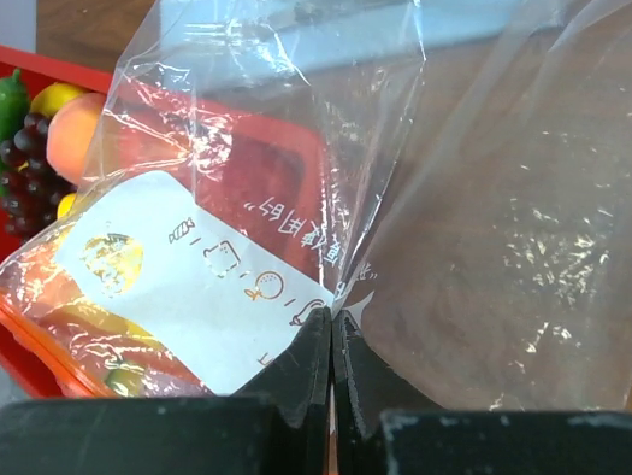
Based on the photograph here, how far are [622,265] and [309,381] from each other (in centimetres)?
20.4

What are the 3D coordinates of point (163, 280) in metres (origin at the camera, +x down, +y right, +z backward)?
(0.016, -0.055, -0.173)

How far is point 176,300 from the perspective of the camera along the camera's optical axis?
0.554 ft

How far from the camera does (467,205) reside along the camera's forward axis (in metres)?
0.268

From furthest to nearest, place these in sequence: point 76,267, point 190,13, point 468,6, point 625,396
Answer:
point 190,13 → point 468,6 → point 625,396 → point 76,267

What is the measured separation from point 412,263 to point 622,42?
0.155m

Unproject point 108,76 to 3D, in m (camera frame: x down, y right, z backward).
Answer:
(-0.108, -0.139, -0.327)

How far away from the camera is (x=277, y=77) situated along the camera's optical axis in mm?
330

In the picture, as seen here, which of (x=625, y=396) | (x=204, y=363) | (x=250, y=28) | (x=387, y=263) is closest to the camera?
(x=204, y=363)

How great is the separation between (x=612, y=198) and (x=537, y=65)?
0.258 feet

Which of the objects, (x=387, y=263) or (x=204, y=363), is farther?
(x=387, y=263)

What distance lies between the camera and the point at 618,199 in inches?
8.83

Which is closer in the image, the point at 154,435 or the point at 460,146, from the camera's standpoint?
the point at 154,435

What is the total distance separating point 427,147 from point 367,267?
82mm

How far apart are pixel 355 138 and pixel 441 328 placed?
128 mm

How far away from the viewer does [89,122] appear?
14.25 inches

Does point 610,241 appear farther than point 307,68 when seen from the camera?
No

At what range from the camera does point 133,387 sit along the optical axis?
0.165 metres

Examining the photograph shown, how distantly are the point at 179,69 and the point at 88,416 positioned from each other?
367 millimetres

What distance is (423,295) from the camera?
0.935 feet

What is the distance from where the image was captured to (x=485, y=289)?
26.3 cm

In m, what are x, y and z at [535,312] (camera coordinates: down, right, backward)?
(0.040, 0.118, -0.248)

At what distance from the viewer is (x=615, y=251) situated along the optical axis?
0.225 metres
